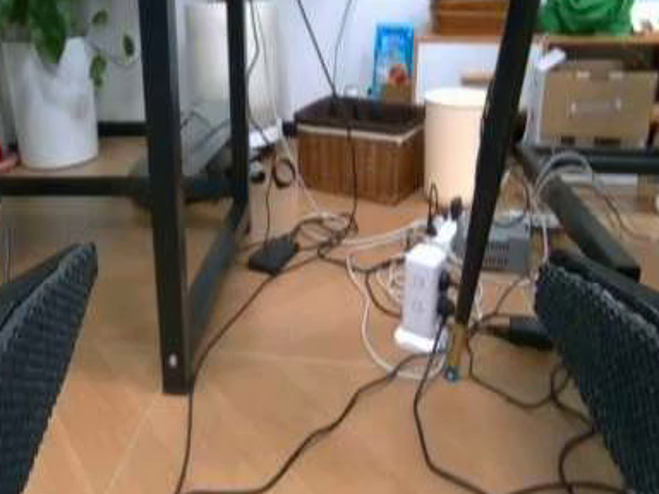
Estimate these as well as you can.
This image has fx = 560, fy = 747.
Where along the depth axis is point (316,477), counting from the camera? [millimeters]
It's roughly 893 mm from the lens.
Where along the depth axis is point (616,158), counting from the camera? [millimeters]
It's roughly 1862 mm from the lens.
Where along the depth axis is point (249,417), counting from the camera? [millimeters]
It's roughly 1006 mm from the lens.
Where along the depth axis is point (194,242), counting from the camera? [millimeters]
It's roughly 1647 mm from the lens.
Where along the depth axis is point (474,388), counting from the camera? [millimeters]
It's roughly 1102 mm from the lens.
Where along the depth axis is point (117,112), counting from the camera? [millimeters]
It's roughly 2640 mm from the lens.
